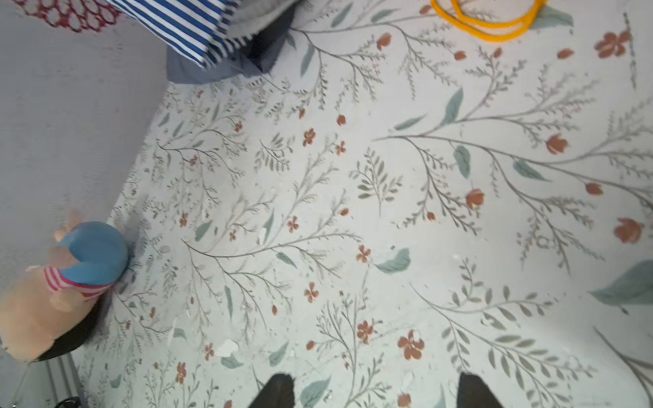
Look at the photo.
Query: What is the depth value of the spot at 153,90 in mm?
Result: 667 mm
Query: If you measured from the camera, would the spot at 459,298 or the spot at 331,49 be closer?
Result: The spot at 459,298
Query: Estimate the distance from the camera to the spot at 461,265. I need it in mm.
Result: 192 mm
